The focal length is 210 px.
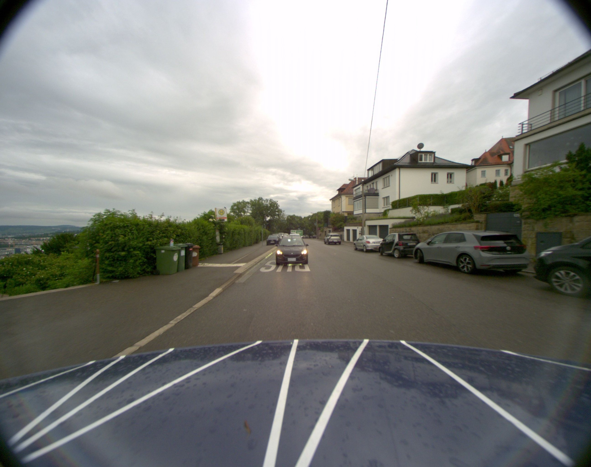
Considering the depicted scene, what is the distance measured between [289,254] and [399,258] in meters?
6.74

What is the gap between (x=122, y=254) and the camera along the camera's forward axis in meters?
6.19

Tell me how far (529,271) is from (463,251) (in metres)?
1.79

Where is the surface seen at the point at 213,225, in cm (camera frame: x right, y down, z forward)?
(-559, -70, 1390)

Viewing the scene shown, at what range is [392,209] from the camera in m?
26.4

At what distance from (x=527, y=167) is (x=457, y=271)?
1186 centimetres

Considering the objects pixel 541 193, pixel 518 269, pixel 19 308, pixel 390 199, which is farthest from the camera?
pixel 390 199

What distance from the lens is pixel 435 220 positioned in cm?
1546

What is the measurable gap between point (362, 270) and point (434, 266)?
3699 mm

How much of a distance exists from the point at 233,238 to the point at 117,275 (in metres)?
12.0

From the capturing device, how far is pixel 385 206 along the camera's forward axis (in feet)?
112

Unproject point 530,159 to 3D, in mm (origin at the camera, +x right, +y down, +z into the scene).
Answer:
(15506, -5027, 13761)

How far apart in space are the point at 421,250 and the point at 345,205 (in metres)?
46.6

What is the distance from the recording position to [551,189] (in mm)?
8502

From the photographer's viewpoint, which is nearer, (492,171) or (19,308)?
(19,308)

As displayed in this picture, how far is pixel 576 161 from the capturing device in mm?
9003

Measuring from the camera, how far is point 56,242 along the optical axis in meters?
34.6

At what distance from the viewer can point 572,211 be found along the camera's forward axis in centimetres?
806

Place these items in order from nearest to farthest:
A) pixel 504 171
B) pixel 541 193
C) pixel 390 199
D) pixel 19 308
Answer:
pixel 19 308
pixel 541 193
pixel 390 199
pixel 504 171

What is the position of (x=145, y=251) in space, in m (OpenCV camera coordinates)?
(-5.01, 0.51, 6.88)

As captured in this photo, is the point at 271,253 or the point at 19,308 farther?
the point at 271,253

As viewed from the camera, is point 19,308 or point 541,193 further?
point 541,193

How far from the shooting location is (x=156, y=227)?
7503 mm
